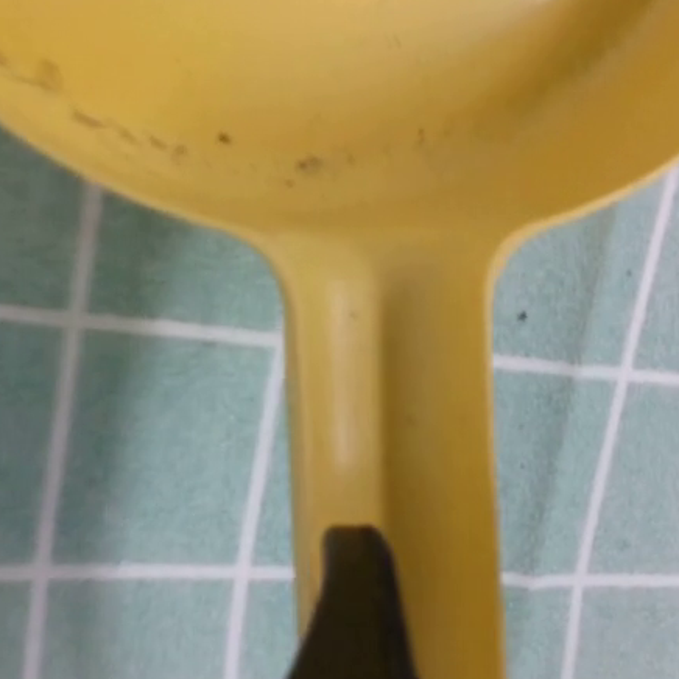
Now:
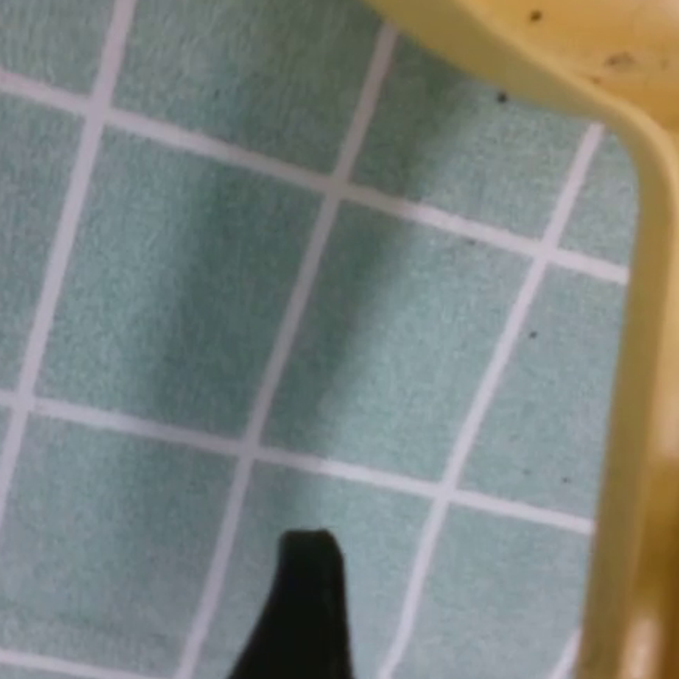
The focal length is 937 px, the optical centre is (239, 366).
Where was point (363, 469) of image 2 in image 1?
[158, 567]
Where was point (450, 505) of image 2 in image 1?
[251, 582]
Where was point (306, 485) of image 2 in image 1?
[105, 593]
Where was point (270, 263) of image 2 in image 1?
[27, 398]
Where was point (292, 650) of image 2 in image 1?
on the gripper
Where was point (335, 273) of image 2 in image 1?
[92, 395]
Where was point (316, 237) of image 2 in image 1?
[67, 367]
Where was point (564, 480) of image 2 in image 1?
hidden
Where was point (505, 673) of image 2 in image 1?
out of view
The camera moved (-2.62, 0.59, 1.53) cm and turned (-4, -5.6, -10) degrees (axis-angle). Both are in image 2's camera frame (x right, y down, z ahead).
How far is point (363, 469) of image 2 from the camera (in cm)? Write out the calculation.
Match in image 1: (158, 567)
Lens distortion: small
Without the rotation = (158, 567) rotated by (4, 5.6, 10) degrees = (222, 490)
Disparity in x = 222 − 363 = -141 px
Pixels from centre = 222 − 239 = -17 px
Depth = (focal length × move right − pixels from centre × move ahead) ÷ disparity = (937 × (-2.62) − (-17) × 1.53) ÷ (-141) = (-2454.94 − (-26.01)) ÷ (-141) = -2428.93 ÷ (-141) = 17.2 cm
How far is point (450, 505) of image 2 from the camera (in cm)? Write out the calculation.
Match in image 1: (251, 582)
Lens distortion: small
Without the rotation = (251, 582) rotated by (4, 5.6, 10) degrees = (310, 522)
Disparity in x = 310 − 450 = -140 px
Pixels from centre = 310 − 239 = 71 px
Depth = (focal length × move right − pixels from centre × move ahead) ÷ disparity = (937 × (-2.62) − 71 × 1.53) ÷ (-140) = (-2454.94 − 108.63) ÷ (-140) = -2563.57 ÷ (-140) = 18.3 cm
